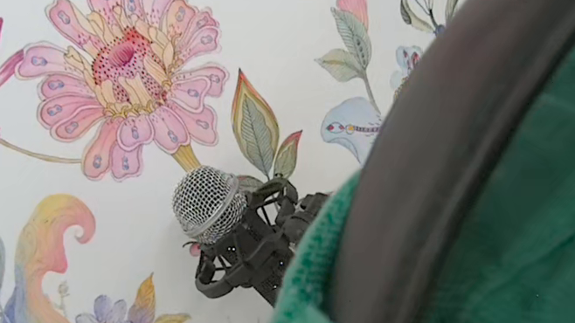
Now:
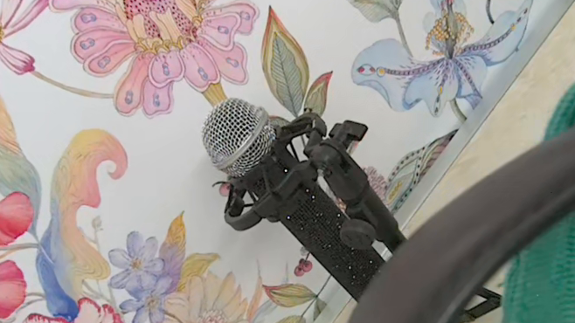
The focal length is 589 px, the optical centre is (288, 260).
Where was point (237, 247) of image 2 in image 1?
[208, 307]
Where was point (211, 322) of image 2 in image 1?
out of view
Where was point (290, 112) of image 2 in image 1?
[261, 171]
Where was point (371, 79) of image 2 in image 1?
[340, 136]
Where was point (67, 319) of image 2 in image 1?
out of view
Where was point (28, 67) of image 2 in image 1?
out of view
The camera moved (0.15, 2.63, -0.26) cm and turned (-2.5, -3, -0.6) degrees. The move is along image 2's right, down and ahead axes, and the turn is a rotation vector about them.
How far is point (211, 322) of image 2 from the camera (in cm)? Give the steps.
Match in image 1: out of view, so can't triangulate
Estimated depth ≈ 53.9 cm
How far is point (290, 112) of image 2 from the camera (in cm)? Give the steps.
Match in image 1: (261, 171)
Lens distortion: small, but non-square pixels can throw off triangulation
Estimated depth ≈ 51.8 cm
